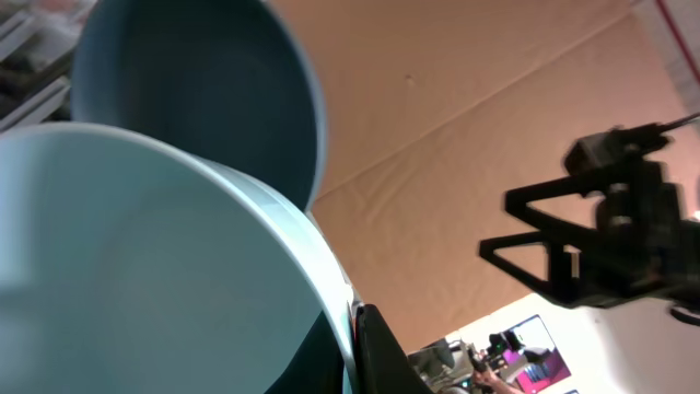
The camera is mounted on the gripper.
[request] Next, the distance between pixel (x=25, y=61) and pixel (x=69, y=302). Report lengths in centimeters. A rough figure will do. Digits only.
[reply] 31
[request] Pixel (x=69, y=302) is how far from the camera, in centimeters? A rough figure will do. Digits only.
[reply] 13
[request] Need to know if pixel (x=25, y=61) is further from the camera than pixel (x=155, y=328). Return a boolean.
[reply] True
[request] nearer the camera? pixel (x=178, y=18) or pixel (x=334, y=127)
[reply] pixel (x=178, y=18)
